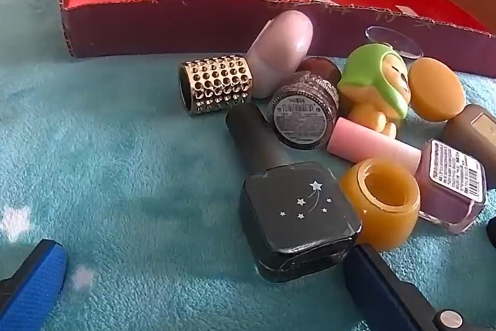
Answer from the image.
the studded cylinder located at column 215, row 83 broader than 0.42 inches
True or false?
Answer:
True
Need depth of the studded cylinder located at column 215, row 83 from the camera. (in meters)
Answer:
0.150 meters.
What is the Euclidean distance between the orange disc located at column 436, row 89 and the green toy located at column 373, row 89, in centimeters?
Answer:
Approximately 4.5 centimeters.
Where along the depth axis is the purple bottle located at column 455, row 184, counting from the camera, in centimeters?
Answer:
I'd say 10.8 centimeters.
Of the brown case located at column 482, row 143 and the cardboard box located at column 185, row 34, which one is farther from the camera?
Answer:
The farther one is the cardboard box.
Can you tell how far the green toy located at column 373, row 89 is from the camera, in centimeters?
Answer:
13.6 centimeters from the camera.
